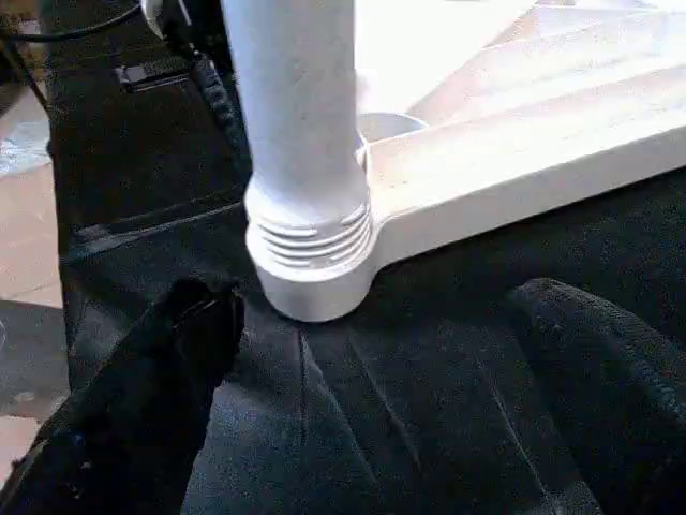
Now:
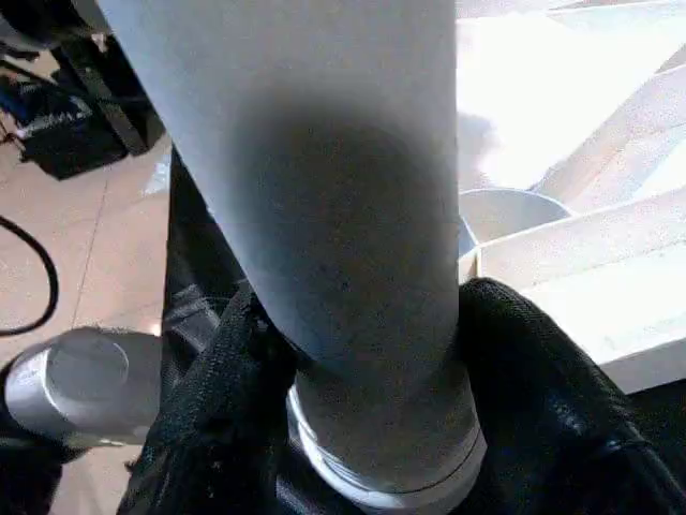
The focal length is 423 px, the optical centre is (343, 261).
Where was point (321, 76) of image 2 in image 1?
out of view
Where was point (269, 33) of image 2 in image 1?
out of view
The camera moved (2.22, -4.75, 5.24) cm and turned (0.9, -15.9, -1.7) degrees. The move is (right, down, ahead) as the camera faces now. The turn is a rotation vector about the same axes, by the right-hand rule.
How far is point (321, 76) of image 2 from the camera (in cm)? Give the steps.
Match in image 1: out of view, so can't triangulate
Depth ~ 5.0 cm
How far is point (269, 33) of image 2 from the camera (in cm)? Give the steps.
Match in image 1: out of view, so can't triangulate
Depth ~ 4.8 cm
